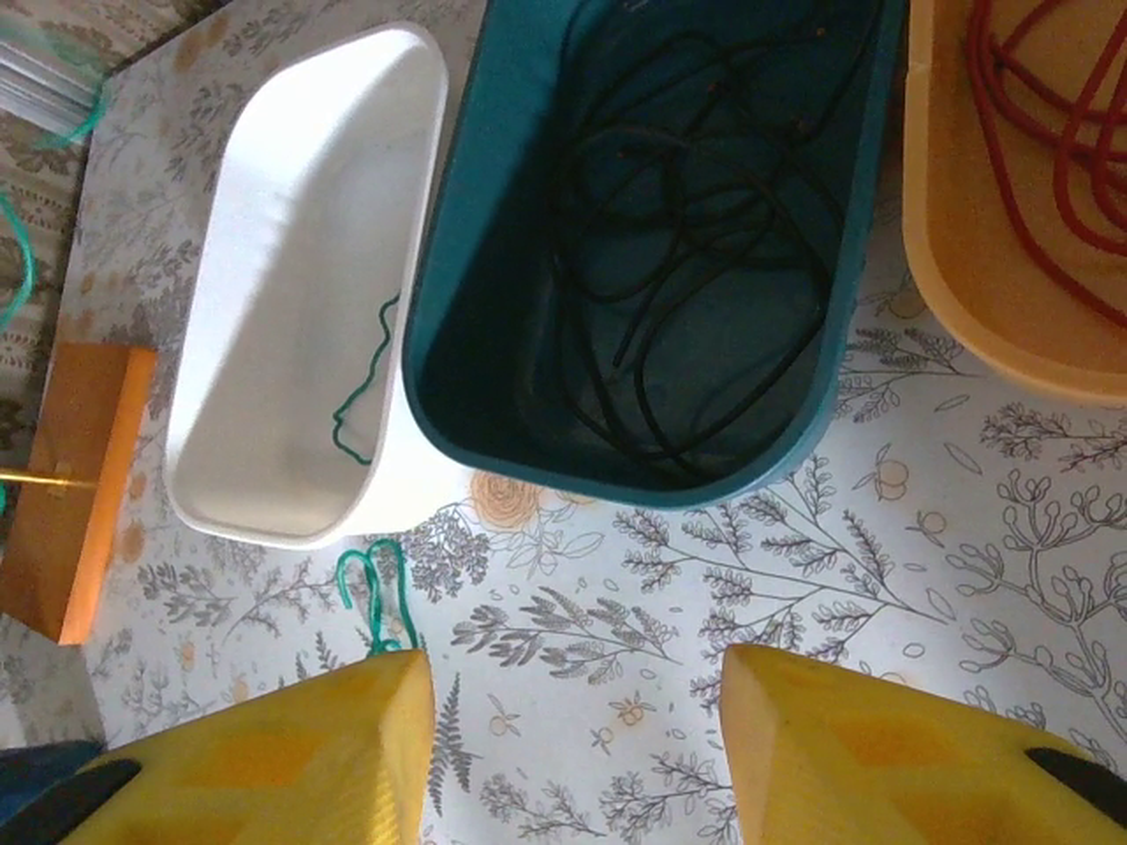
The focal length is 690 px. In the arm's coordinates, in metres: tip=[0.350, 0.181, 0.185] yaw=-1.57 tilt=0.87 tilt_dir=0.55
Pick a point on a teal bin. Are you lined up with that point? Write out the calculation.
Teal bin: at (518, 361)
Spot straight below the gripper: (836, 637)
Error right in the picture ~ -0.120 m
Error up in the picture ~ 0.119 m
Picture right, in the arm's axes = (cos(yaw), sin(yaw)) = (cos(-1.57), sin(-1.57)) = (0.001, -1.000)
Picture up, in the arm's axes = (-sin(yaw), cos(yaw)) = (1.000, 0.001)
Move = error right * picture right + error up * picture up = -0.120 * (0.001, -1.000) + 0.119 * (1.000, 0.001) = (0.119, 0.120) m
Goal = tip + move = (0.350, 0.181) + (0.119, 0.120) = (0.469, 0.301) m
Distance to move = sqrt(0.119**2 + 0.120**2) = 0.169 m
Lined up (within 0.02 m)? 0.169 >= 0.02, so no
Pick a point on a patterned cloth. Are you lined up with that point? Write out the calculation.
Patterned cloth: at (941, 555)
Spot straight below the gripper: (836, 637)
Error right in the picture ~ 0.035 m
Error up in the picture ~ 0.025 m
Picture right, in the arm's axes = (cos(yaw), sin(yaw)) = (cos(-1.57), sin(-1.57)) = (0.001, -1.000)
Picture up, in the arm's axes = (-sin(yaw), cos(yaw)) = (1.000, 0.001)
Move = error right * picture right + error up * picture up = 0.035 * (0.001, -1.000) + 0.025 * (1.000, 0.001) = (0.025, -0.035) m
Goal = tip + move = (0.350, 0.181) + (0.025, -0.035) = (0.375, 0.146) m
Distance to move = sqrt(0.025**2 + (-0.035)**2) = 0.043 m
Lined up (within 0.02 m)? 0.043 >= 0.02, so no
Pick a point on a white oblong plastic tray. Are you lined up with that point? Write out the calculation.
White oblong plastic tray: at (326, 171)
Spot straight below the gripper: (836, 637)
Error right in the picture ~ -0.256 m
Error up in the picture ~ 0.266 m
Picture right, in the arm's axes = (cos(yaw), sin(yaw)) = (cos(-1.57), sin(-1.57)) = (0.001, -1.000)
Picture up, in the arm's axes = (-sin(yaw), cos(yaw)) = (1.000, 0.001)
Move = error right * picture right + error up * picture up = -0.256 * (0.001, -1.000) + 0.266 * (1.000, 0.001) = (0.266, 0.256) m
Goal = tip + move = (0.350, 0.181) + (0.266, 0.256) = (0.616, 0.437) m
Distance to move = sqrt(0.266**2 + 0.256**2) = 0.369 m
Lined up (within 0.02 m)? 0.369 >= 0.02, so no
